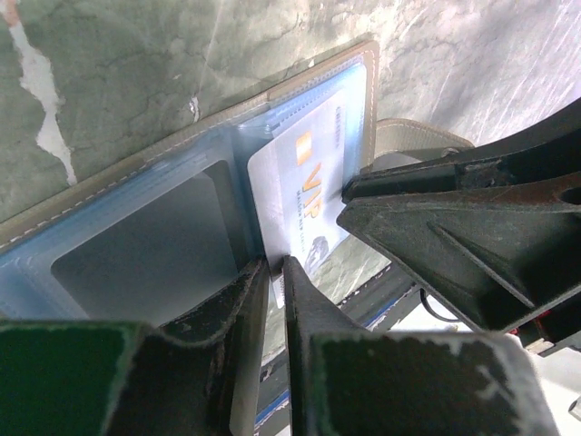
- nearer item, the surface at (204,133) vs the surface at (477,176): The surface at (204,133)
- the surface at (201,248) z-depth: 13.1 cm
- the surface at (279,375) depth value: 23.8 cm
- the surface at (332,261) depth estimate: 21.2 cm
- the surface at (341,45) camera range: 13.1 cm
